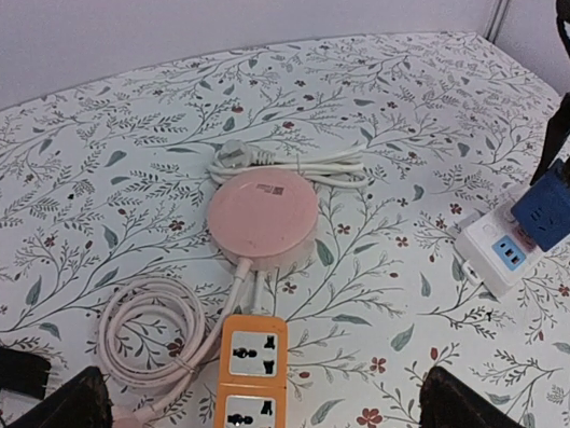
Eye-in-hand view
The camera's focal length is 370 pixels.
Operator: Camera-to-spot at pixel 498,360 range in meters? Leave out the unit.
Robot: 0.287
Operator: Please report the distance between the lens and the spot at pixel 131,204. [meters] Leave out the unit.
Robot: 0.365
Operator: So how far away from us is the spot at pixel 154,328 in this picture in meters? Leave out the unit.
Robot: 0.286
